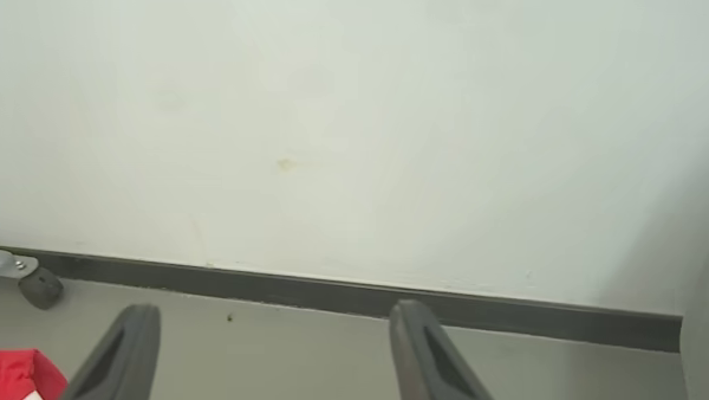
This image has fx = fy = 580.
point (463,174) depth = 22.1 inches
point (134,92) camera range = 24.3 inches
distance from point (177,58) to point (463,174) = 11.7 inches
point (303,394) depth = 23.9 inches
estimated 3D distance, point (160,202) to point (101,11) = 8.7 inches
